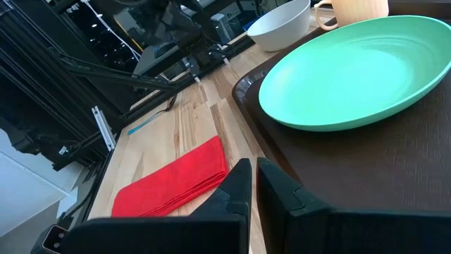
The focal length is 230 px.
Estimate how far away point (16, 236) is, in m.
2.720
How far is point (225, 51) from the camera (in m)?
0.748
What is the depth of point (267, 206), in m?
0.079
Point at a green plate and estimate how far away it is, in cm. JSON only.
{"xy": [361, 73], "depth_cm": 34.5}
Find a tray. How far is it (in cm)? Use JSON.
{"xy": [375, 166], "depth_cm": 23.8}
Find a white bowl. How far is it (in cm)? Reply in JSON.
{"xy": [280, 27], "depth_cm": 52.0}
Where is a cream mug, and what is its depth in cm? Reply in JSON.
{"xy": [353, 10], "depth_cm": 39.9}
